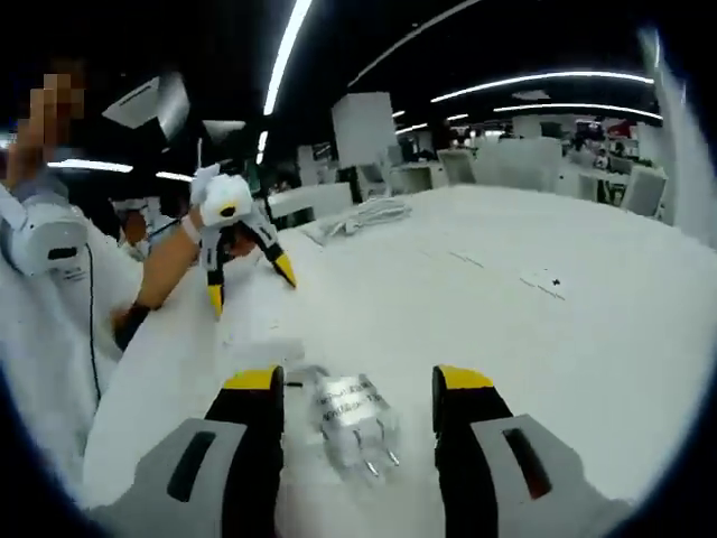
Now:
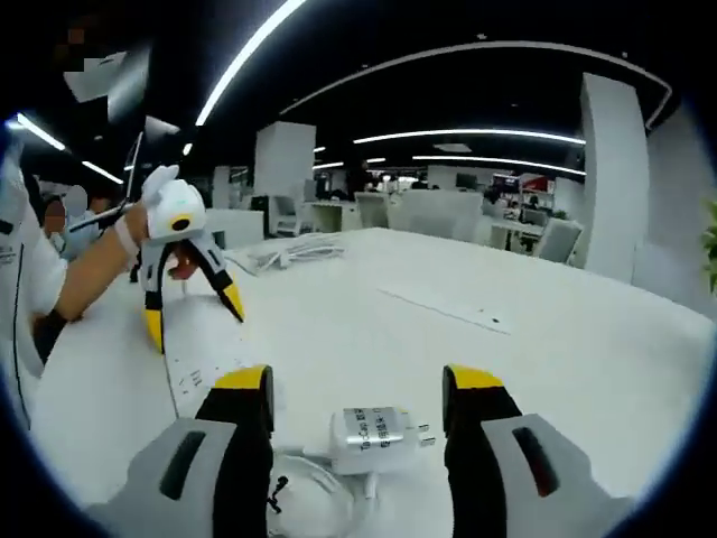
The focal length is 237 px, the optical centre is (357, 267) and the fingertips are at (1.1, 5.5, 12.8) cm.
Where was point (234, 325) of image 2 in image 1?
[288, 291]
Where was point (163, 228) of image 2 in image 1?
[213, 216]
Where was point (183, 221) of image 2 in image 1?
[229, 208]
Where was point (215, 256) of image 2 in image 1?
[267, 232]
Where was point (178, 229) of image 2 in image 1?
[227, 215]
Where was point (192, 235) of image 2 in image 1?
[242, 219]
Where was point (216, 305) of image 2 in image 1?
[274, 274]
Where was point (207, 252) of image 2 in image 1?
[260, 230]
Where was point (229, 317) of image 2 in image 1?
[283, 284]
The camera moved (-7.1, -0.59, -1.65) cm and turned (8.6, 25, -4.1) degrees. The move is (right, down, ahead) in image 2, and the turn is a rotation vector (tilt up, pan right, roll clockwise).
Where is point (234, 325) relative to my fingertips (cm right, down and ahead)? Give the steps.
In image 1: (288, 291)
Lens distortion: too large to triangulate
Depth ~ 23.2 cm
Right of the camera ~ -13.7 cm
Down from the camera ~ 6.5 cm
From the fingertips = (right, down, depth) - fingertips = (-13.7, 6.5, 23.2) - (1.1, 5.5, 12.8) = (-14.8, 1.0, 10.4) cm
If I closed now, would that point be between the fingertips? no
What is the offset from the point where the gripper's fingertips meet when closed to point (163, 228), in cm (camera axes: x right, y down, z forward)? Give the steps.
In image 1: (213, 216)
Lens distortion: too large to triangulate
Depth ~ 19.6 cm
Right of the camera ~ -21.8 cm
Down from the camera ~ -4.4 cm
From the fingertips = (right, down, depth) - fingertips = (-21.8, -4.4, 19.6) - (1.1, 5.5, 12.8) = (-22.9, -9.9, 6.8) cm
If I closed now, would that point be between the fingertips? no
